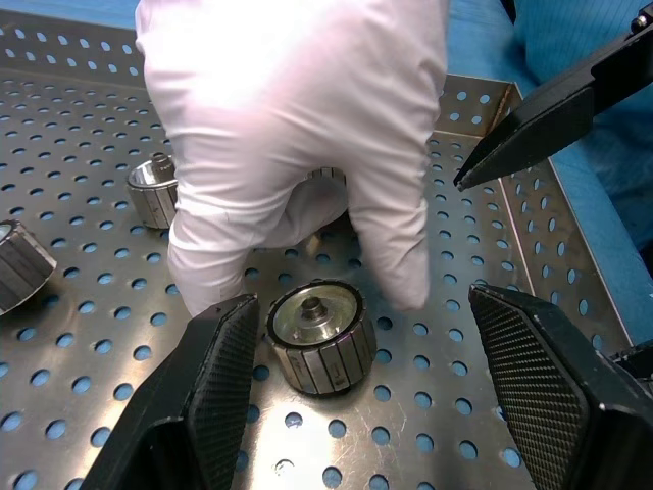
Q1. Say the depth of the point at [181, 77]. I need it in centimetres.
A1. 10 centimetres

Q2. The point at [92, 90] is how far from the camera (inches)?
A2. 10 inches

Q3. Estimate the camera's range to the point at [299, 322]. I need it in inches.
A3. 5 inches

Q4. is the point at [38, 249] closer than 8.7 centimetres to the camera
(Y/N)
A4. N

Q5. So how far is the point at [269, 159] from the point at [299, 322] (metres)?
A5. 0.06 metres

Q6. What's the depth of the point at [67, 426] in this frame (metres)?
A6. 0.13 metres

